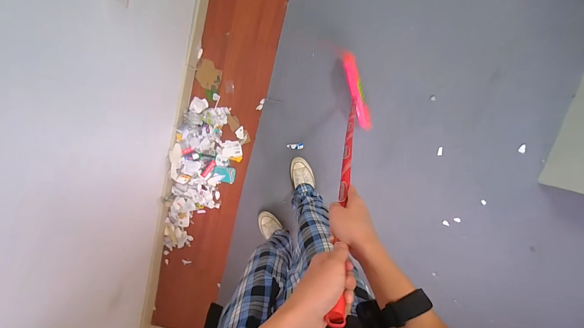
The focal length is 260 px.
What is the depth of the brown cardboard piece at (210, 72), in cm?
121.6
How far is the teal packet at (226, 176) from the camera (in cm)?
128.4
